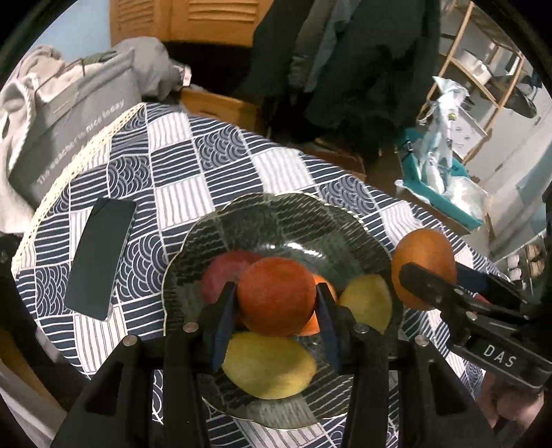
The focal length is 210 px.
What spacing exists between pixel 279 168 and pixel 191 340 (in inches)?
10.22

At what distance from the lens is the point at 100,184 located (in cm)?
22.5

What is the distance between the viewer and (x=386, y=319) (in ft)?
0.588

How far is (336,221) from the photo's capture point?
0.829 feet

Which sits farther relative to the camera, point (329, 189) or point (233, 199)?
point (329, 189)

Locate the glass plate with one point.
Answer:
(276,220)

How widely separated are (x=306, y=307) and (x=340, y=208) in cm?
16.8

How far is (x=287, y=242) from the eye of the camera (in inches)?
10.34

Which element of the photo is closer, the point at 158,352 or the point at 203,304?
the point at 158,352

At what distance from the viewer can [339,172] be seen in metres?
0.310

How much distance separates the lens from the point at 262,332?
0.102 metres

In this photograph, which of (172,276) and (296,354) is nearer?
(296,354)

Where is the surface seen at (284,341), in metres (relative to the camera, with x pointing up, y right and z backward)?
(-0.087, 0.008, -0.154)

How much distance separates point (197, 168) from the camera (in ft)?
0.912

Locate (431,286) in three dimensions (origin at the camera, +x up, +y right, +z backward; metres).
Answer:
(-0.033, 0.095, -0.099)

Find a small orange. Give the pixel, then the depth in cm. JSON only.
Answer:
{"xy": [276, 296], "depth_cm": 9.8}

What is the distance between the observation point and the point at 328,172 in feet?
1.006

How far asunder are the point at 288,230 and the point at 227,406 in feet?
0.700

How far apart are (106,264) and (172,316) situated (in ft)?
0.372
